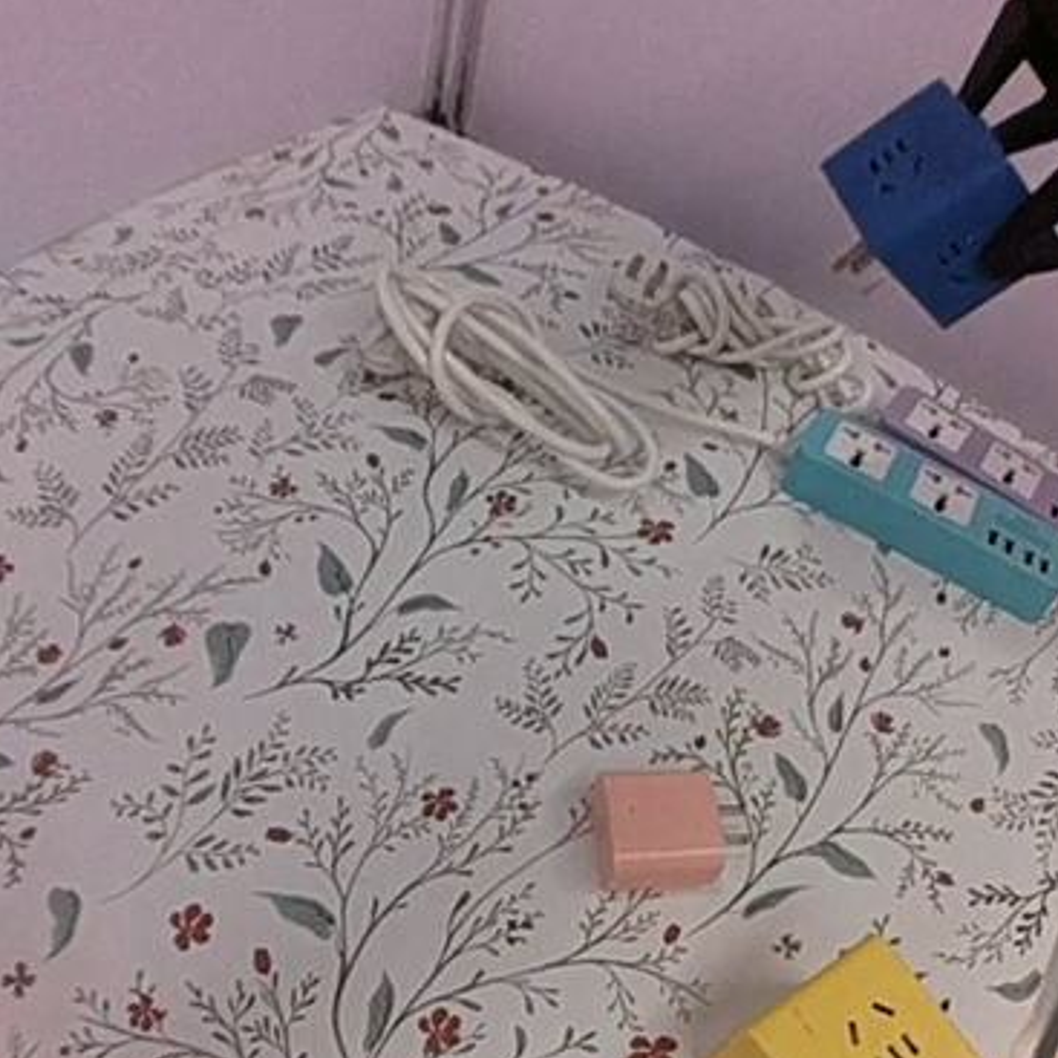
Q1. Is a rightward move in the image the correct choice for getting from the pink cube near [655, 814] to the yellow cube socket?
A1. yes

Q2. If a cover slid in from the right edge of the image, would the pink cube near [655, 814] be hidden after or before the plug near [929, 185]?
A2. after

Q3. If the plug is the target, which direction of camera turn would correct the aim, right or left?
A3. right

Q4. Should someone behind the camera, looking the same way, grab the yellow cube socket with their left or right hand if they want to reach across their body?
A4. left

